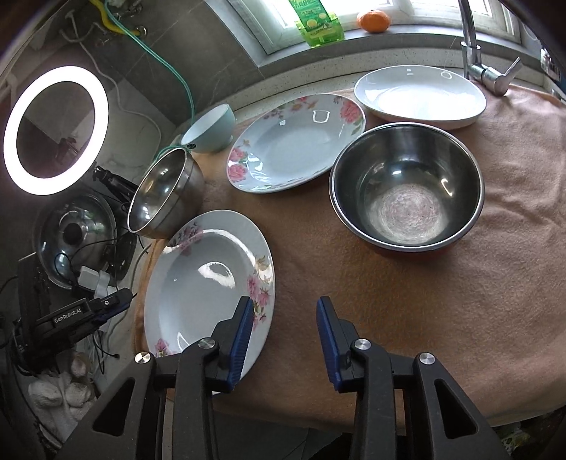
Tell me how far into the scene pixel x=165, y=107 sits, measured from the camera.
513 millimetres
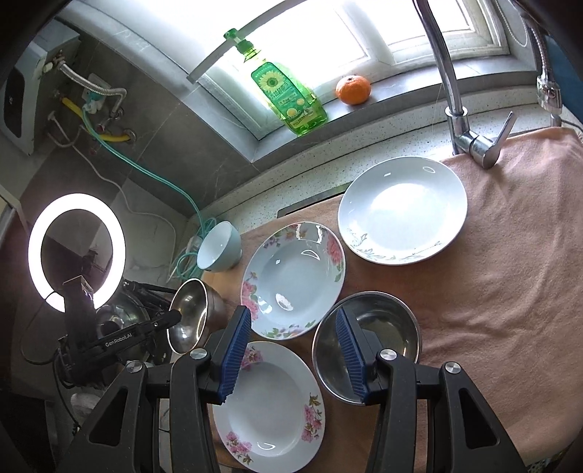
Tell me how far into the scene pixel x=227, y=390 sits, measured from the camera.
70 millimetres
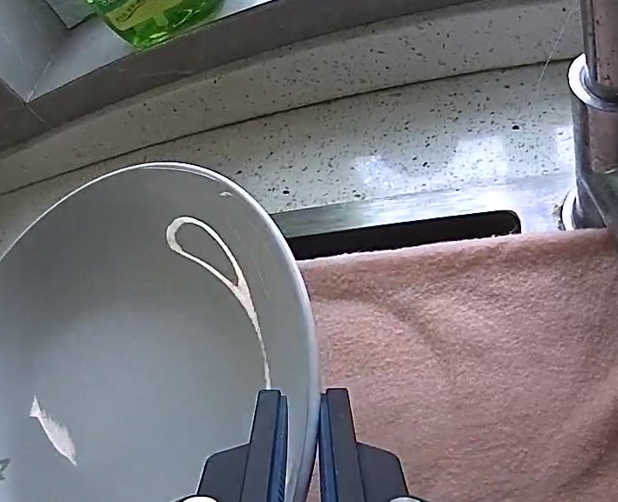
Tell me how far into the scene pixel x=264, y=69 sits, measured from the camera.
361 millimetres
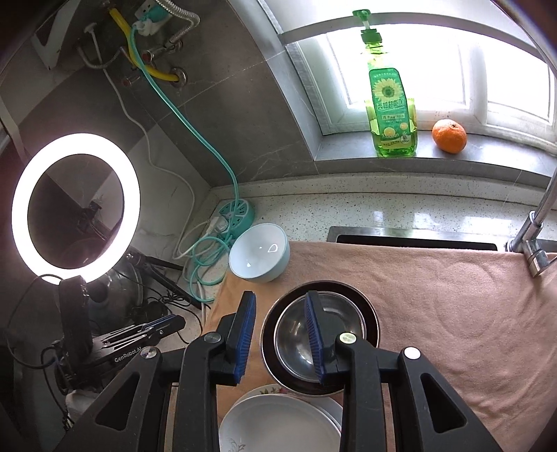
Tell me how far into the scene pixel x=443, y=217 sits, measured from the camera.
330 millimetres
